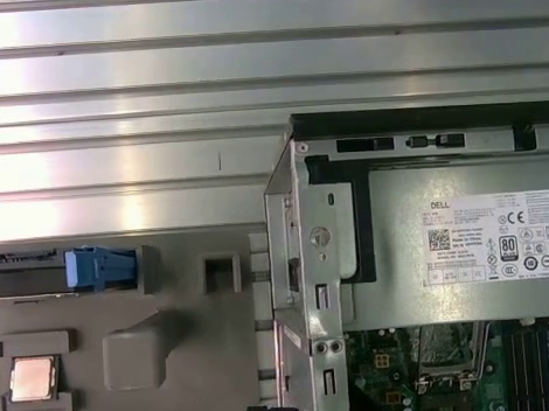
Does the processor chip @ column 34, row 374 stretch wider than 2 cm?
Yes
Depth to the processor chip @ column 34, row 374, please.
Around 35.5 cm
